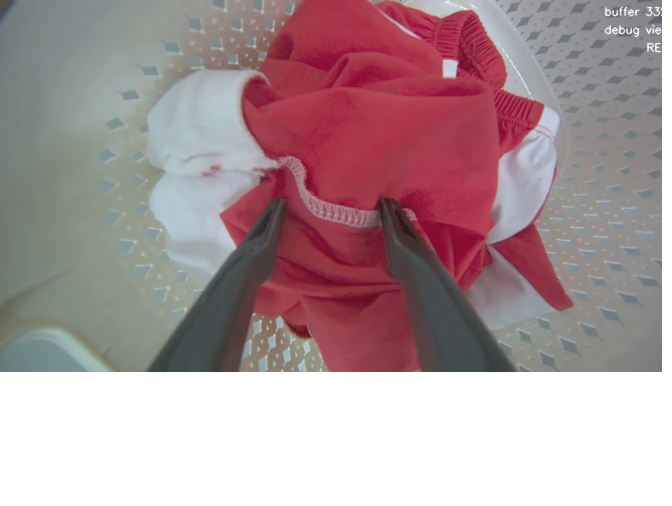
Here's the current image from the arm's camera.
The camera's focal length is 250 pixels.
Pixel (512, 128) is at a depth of 14 centimetres.
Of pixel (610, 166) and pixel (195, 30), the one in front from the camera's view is pixel (195, 30).
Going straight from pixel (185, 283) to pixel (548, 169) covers 20 centimetres.
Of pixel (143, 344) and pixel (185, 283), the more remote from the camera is pixel (185, 283).
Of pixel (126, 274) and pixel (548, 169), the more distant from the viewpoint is pixel (548, 169).
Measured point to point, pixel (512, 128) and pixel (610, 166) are 7 centimetres apart.
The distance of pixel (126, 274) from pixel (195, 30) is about 11 centimetres.
